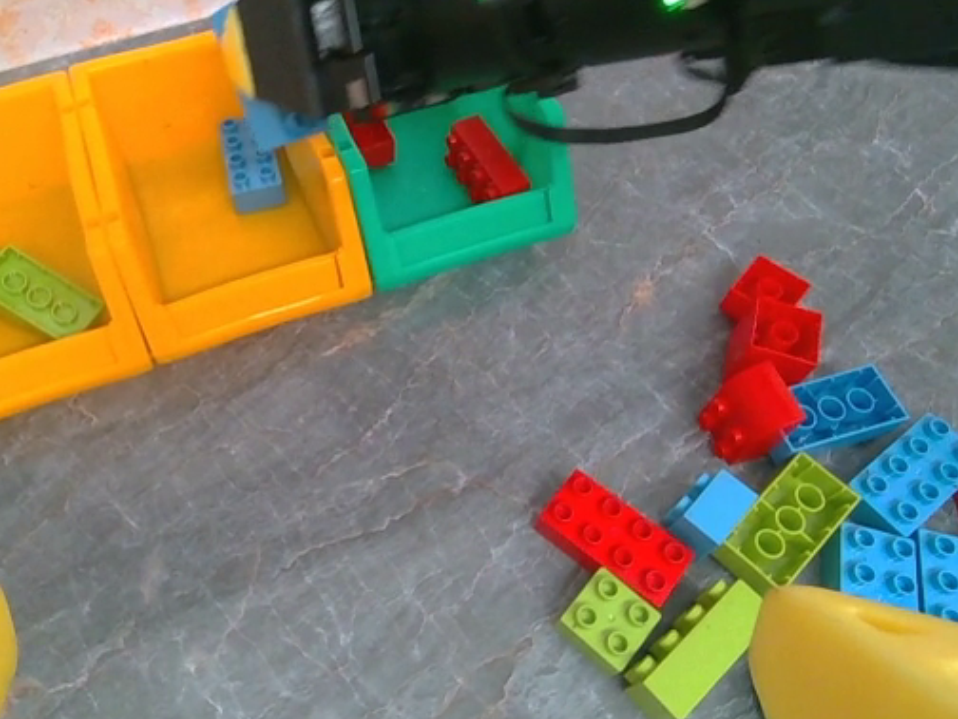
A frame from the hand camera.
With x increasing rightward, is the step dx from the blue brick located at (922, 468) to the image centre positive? no
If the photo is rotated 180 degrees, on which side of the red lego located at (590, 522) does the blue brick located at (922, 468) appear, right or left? left
